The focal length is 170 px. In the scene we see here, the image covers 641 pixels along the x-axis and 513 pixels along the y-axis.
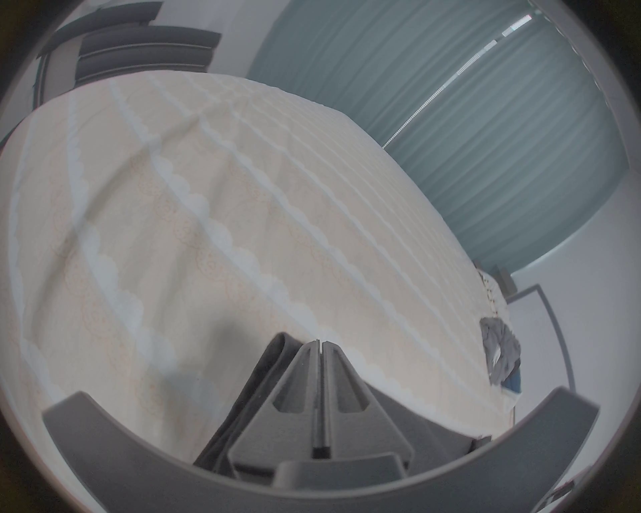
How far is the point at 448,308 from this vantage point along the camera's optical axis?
296mm

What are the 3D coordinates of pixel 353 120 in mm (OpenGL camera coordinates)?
(279, 1099, -1162)

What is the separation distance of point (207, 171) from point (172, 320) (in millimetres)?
123

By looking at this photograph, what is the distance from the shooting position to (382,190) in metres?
0.380

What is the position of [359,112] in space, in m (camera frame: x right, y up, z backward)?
(0.318, 1.139, -1.108)

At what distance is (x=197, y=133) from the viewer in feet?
0.451

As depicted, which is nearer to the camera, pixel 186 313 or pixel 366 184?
pixel 186 313

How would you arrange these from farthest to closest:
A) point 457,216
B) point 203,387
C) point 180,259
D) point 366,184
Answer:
point 457,216 > point 366,184 > point 180,259 > point 203,387

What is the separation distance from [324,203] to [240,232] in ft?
0.374

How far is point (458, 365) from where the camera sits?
0.224 metres

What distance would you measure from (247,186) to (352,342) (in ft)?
0.532

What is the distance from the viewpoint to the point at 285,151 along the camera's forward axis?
21.4 cm

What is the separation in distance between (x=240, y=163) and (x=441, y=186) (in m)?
1.529

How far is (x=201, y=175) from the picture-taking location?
0.394 feet

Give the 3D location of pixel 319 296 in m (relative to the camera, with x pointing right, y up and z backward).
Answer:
(0.001, -0.032, -0.136)

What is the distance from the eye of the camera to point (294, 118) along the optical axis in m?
0.319

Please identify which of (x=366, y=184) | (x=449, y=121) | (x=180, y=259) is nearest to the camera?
(x=180, y=259)

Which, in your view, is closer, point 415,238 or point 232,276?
point 232,276

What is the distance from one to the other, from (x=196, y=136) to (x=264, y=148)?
8.1 centimetres

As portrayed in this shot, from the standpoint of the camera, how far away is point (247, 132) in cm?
18.8

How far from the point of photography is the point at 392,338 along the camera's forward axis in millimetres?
160

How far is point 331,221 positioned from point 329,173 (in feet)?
0.353
